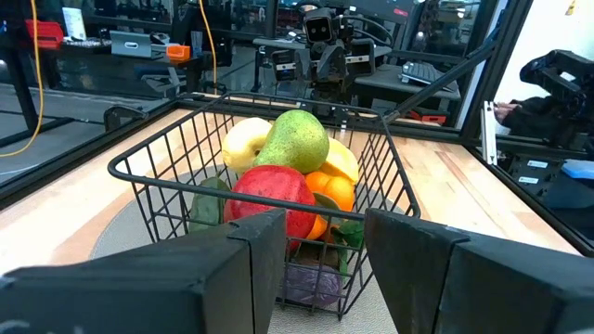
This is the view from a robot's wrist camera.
The camera is separated from the surface at (x=409, y=297) by 7.7 centimetres.
The camera is separated from the surface at (x=320, y=22) by 52.8 centimetres.
The camera is separated from the surface at (x=391, y=99) by 116.2 centimetres.
The camera is separated from the surface at (x=404, y=140) by 78.4 centimetres.
The camera is separated from the surface at (x=49, y=197) by 39.6 centimetres.
The camera is separated from the surface at (x=11, y=246) by 31.1 centimetres.
The distance from the camera to the surface at (x=432, y=239) is 6.8 centimetres.
